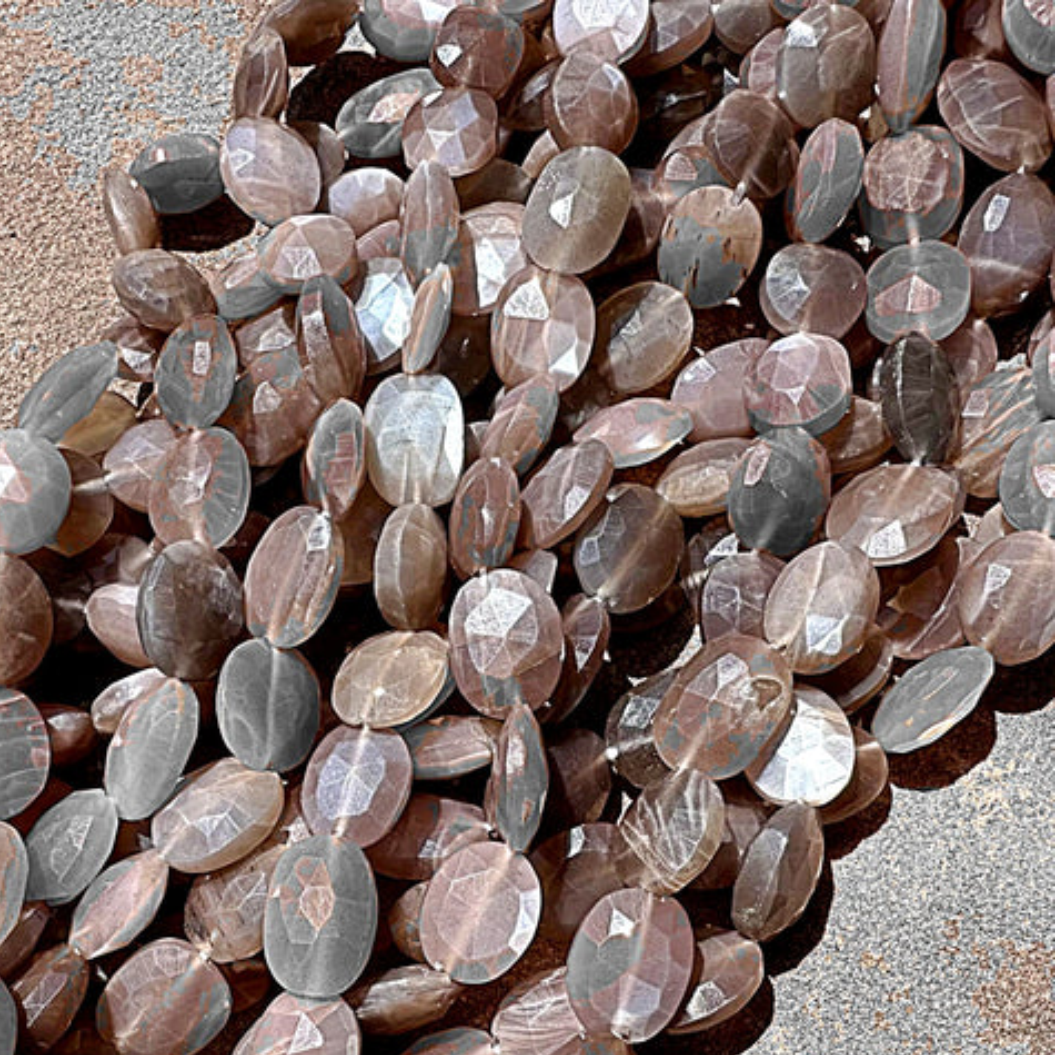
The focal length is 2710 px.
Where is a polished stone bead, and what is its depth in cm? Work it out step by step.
Location: (629, 965)
Endpoints: (609, 1036), (649, 893)
Span in the image = √((649 − 609)² + (1036 − 893)²) = 148 px
True span ≈ 1.2 cm
Depth = focal length × true span ÷ span in the image = 2710 × 1.2 ÷ 148 = 22.0 cm
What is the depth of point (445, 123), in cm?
23.5
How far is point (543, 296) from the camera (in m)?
0.226
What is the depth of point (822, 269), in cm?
23.1
